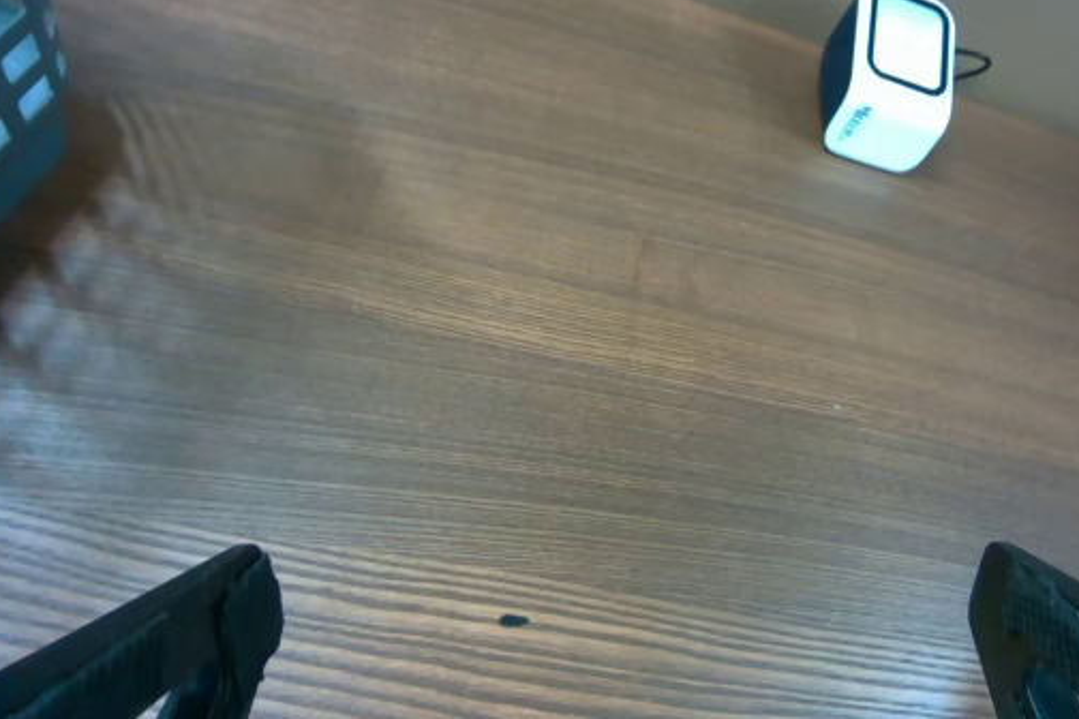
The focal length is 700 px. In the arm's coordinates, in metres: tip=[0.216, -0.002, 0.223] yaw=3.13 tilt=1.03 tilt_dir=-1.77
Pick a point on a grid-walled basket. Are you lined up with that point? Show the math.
Grid-walled basket: at (5, 69)
Spot straight below the gripper: (451, 696)
Offset right in the image ≈ -0.221 m
Offset up in the image ≈ 0.222 m
Image right, in the arm's axes = (cos(yaw), sin(yaw)) = (cos(3.13), sin(3.13)) = (-1.000, 0.012)
Image up, in the arm's axes = (-sin(yaw), cos(yaw)) = (-0.012, -1.000)
Move = offset right · image right + offset up · image up = -0.221 · (-1.000, 0.012) + 0.222 · (-0.012, -1.000) = (0.218, -0.225) m
Goal = tip + move = (0.216, -0.002) + (0.218, -0.225) = (0.434, -0.227) m
Length of the move = √(0.218² + (-0.225)²) = 0.313 m
Lined up (within 0.02 m)? 0.313 ≥ 0.02, so no
